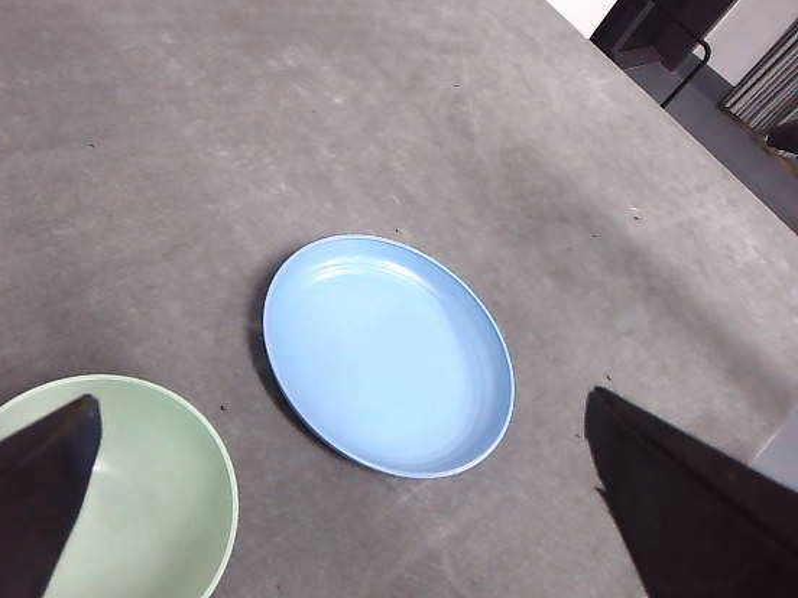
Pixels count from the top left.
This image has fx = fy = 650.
fingertip approach offset of the bowl seen at (149, 484) = 0.194 metres.
sideways alignment to the bowl seen at (149, 484) = Left by 0.111 metres.
L/R of the plate seen at (388, 354) w.r.t. gripper = Right.
up/down move to align with the bowl seen at (149, 484) (tool frame) = Down by 0.180 metres.
